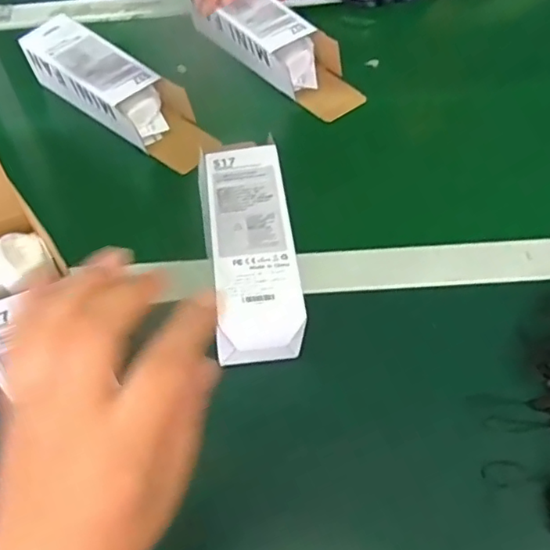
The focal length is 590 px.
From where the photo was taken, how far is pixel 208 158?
504 mm

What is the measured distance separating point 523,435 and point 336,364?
7.09 inches

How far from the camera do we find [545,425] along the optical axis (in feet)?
1.402

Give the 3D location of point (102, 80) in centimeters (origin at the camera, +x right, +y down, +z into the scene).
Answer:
(-17.4, -19.6, 57.7)

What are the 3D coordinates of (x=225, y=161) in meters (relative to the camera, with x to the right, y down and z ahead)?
(-0.042, -0.097, 0.500)

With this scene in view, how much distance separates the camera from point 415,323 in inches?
21.76

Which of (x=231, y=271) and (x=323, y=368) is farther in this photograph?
(x=323, y=368)

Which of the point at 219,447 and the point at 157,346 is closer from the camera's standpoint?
the point at 157,346

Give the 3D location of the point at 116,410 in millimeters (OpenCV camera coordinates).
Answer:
(-59, 50, 216)

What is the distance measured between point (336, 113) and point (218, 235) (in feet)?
0.851

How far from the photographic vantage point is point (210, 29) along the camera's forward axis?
0.689 meters

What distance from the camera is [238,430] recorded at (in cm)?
54.5

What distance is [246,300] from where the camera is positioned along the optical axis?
415 mm

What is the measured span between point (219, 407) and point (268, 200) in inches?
7.88

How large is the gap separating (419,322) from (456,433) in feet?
0.346

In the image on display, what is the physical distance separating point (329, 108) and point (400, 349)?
267 mm

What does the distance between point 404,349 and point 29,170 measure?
70.3cm

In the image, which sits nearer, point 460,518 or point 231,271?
point 231,271

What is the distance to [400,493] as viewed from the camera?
1.820 ft

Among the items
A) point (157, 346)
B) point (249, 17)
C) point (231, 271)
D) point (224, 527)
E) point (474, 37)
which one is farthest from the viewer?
point (474, 37)

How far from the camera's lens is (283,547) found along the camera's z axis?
53.5 centimetres

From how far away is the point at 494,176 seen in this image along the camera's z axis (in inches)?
27.47

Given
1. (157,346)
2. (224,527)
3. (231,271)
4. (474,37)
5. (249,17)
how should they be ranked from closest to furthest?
1. (157,346)
2. (231,271)
3. (224,527)
4. (249,17)
5. (474,37)
